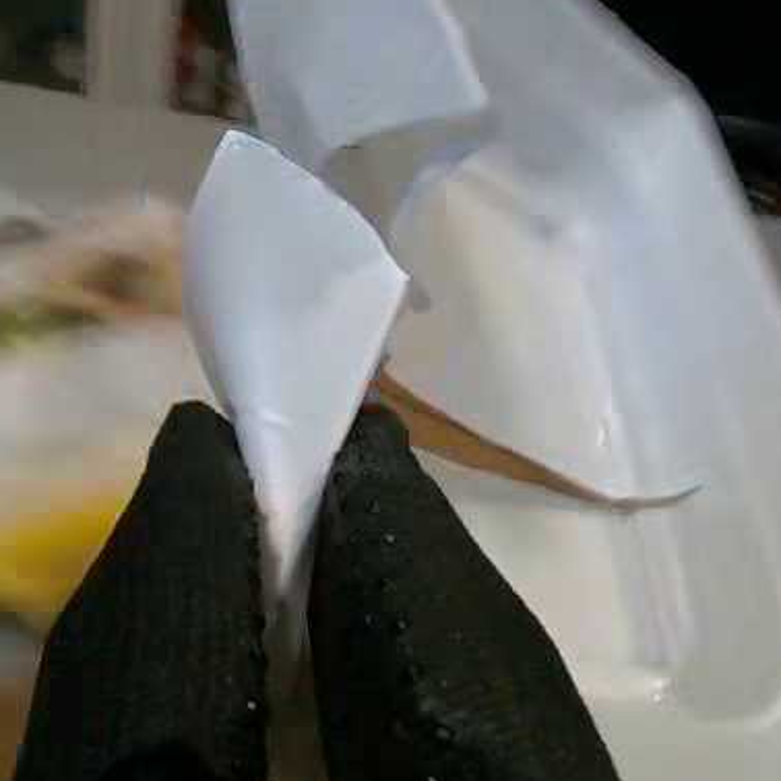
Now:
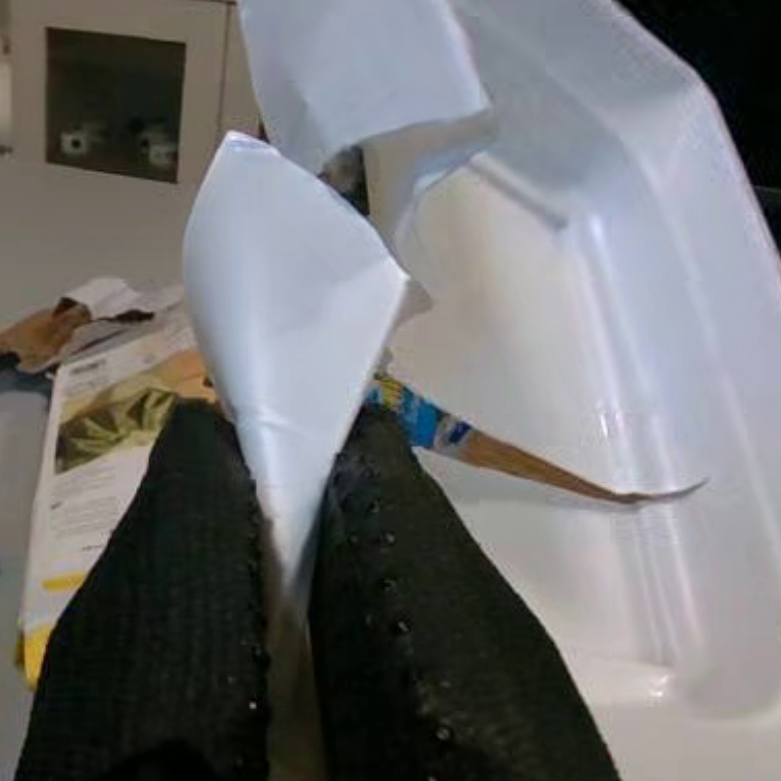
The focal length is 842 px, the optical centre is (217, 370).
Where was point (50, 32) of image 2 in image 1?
out of view
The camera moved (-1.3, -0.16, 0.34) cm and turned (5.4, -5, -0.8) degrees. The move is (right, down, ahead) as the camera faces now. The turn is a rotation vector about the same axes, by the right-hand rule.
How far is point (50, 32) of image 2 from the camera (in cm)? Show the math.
Same point in image 1: out of view, so can't triangulate
Estimated depth ≈ 122.1 cm
